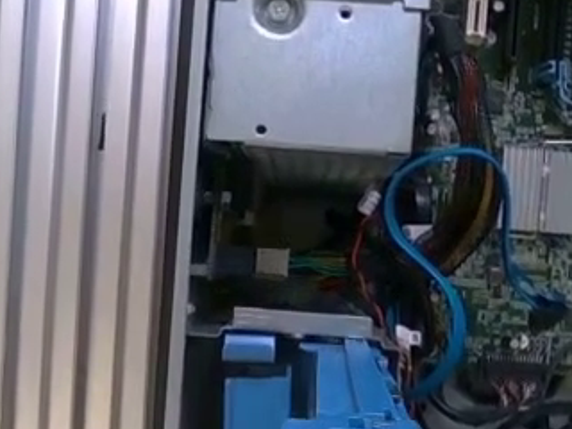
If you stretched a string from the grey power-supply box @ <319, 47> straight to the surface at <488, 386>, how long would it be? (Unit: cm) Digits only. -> 21.2
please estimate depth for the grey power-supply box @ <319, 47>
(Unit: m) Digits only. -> 0.218
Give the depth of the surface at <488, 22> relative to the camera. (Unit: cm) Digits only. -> 35.7
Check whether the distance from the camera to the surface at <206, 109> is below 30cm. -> yes
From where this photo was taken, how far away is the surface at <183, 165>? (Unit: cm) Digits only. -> 21.1
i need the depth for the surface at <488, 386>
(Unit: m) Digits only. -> 0.350
